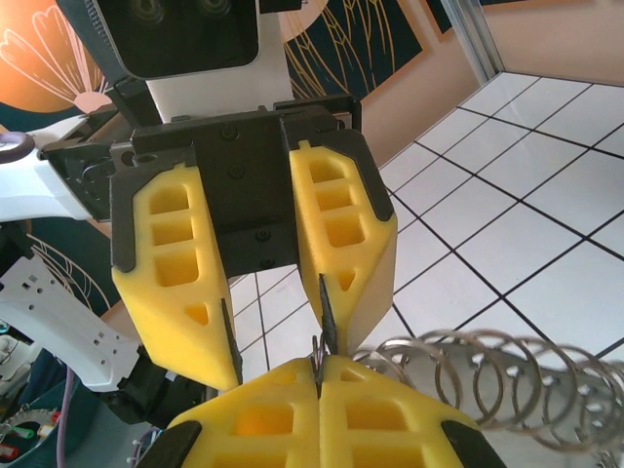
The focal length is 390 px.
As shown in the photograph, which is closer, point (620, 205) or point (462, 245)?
point (620, 205)

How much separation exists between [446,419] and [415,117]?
779 mm

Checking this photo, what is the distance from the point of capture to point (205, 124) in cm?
13.2

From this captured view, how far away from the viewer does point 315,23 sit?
0.67 m

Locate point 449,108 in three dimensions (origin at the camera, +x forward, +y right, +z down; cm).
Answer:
(77.5, 27.9, -26.1)

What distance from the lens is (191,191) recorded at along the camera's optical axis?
11.3cm

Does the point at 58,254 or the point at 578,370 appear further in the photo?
the point at 58,254

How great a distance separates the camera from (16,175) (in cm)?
24.9

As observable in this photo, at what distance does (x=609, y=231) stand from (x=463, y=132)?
1.075 ft

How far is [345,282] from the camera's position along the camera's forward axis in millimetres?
100

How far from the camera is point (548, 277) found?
0.38 metres

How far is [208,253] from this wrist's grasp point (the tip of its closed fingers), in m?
0.04

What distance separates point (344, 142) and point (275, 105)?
1.51 inches

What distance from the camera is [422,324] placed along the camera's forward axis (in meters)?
0.44

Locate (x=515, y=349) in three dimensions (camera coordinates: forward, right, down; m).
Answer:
(0.354, 0.189, 0.103)

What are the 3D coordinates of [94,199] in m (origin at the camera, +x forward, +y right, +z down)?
(0.239, -0.136, -0.024)

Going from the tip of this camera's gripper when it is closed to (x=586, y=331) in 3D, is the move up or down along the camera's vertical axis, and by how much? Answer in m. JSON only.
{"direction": "down", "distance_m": 0.046}

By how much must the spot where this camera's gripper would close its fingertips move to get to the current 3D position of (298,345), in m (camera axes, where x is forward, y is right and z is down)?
(0.450, -0.020, 0.117)

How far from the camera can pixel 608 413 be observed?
27.7cm

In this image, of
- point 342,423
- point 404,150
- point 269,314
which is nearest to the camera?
point 342,423

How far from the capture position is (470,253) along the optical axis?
46.2 centimetres

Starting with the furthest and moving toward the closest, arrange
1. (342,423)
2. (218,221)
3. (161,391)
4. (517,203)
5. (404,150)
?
(404,150)
(161,391)
(517,203)
(218,221)
(342,423)

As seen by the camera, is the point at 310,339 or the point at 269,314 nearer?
the point at 310,339

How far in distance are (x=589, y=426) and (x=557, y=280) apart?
0.14m

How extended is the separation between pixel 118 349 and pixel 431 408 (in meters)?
0.52

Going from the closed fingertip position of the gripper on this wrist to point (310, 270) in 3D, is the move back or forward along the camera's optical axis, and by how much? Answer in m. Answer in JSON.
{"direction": "forward", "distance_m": 0.028}
